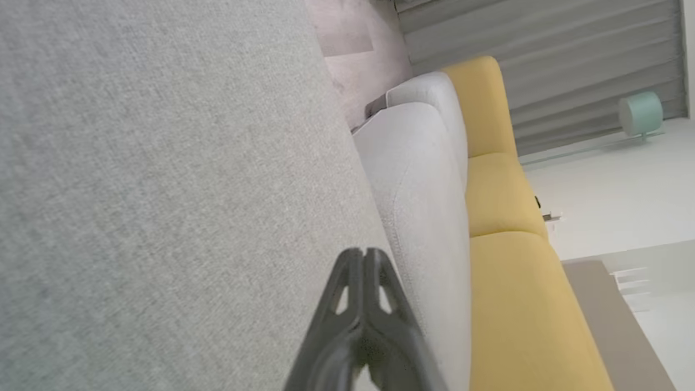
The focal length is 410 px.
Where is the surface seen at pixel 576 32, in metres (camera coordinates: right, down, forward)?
(1.788, -1.271, 3.180)

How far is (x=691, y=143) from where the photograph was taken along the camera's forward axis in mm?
2670

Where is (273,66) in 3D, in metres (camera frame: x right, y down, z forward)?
(-0.048, -0.084, 0.274)

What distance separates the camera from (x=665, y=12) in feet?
9.855

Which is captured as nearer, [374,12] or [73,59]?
[73,59]

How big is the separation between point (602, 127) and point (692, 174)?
1211 mm

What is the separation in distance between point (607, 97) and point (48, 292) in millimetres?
3941

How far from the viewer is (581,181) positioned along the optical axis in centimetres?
266.3

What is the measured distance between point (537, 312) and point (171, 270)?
1210mm

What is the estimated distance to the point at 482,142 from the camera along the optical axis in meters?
2.753

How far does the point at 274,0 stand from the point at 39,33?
207 millimetres

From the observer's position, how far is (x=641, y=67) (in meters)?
3.148

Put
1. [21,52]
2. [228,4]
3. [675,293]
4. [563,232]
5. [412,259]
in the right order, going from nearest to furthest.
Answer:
[21,52], [228,4], [412,259], [675,293], [563,232]

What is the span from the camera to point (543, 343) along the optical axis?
40.05 inches

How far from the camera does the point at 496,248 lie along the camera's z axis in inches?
61.85

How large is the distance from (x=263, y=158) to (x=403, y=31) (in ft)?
11.616

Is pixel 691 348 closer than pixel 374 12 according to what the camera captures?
Yes

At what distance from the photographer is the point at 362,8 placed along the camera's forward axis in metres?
2.242

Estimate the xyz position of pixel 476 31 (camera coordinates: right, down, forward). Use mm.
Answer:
(1044, -1327, 3349)

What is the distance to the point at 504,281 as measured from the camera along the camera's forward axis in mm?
1341

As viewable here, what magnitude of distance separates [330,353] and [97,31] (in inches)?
5.85

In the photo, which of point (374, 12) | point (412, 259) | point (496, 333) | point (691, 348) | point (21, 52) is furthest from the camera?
point (374, 12)

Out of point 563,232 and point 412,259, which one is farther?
point 563,232
